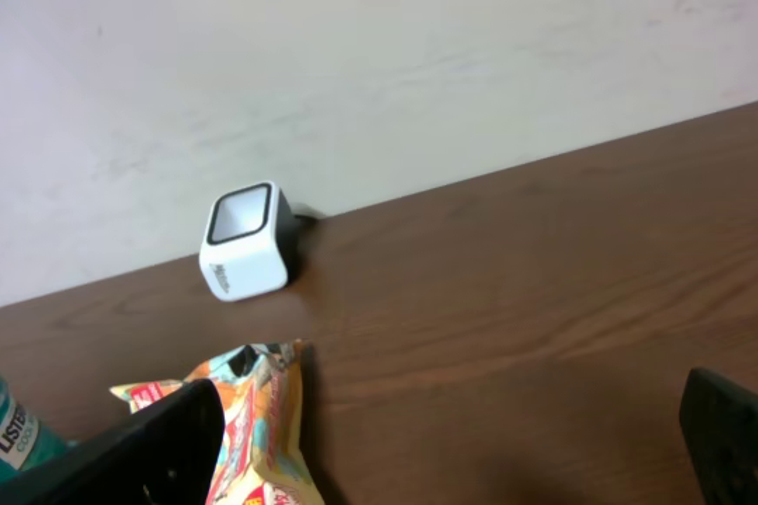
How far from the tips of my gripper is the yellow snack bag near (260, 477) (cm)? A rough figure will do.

I estimate 18 cm.

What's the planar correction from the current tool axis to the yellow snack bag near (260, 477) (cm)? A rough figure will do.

Move the gripper 9 cm left and 13 cm down.

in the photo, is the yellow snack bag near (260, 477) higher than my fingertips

No.

